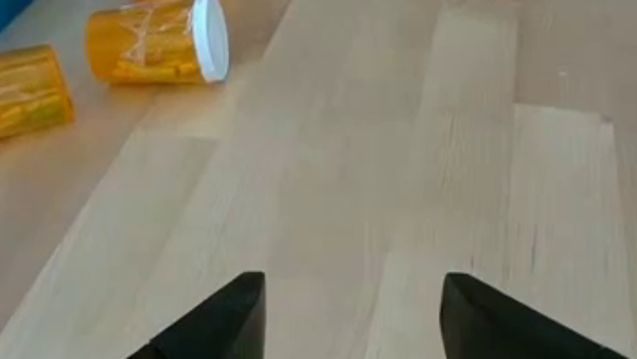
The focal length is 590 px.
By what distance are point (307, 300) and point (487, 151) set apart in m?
0.122

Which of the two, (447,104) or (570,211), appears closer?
(570,211)

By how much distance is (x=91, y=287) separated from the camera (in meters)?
0.243

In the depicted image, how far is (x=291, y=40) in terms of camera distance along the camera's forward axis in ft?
1.203

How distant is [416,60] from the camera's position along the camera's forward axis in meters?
0.348

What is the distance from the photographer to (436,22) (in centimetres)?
37.5

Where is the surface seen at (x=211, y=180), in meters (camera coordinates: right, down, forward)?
(-0.052, 0.001, 0.284)

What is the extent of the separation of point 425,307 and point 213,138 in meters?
0.141

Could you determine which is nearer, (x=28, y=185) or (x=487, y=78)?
(x=28, y=185)

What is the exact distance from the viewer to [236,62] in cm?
35.2

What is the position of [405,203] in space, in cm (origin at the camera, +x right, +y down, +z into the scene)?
(4.0, 1.1, 27.1)

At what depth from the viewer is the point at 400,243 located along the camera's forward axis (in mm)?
255

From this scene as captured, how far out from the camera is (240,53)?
14.13 inches

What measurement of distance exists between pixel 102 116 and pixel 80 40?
0.083 m

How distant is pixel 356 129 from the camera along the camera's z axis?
1.007ft

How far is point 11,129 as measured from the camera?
300mm

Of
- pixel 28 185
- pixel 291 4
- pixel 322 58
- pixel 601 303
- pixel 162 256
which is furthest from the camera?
pixel 291 4

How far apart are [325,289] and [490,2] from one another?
24.5cm

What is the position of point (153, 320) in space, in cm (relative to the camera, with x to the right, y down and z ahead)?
(-6.6, 5.7, 23.1)

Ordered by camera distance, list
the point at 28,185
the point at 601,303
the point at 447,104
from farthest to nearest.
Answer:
the point at 447,104, the point at 28,185, the point at 601,303

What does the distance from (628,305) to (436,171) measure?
100 millimetres

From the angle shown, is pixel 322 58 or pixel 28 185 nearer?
pixel 28 185

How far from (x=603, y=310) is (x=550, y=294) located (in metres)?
0.020
